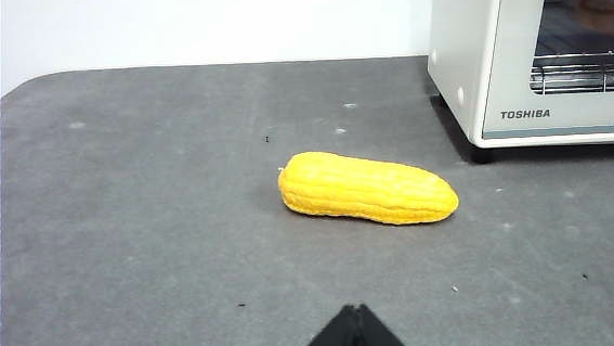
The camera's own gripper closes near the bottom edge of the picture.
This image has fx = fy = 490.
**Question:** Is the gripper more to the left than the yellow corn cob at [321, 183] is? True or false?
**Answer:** False

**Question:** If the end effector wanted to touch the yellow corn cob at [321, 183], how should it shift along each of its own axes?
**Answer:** 1.0 inches to the left, then 1.1 inches down, then 9.4 inches forward

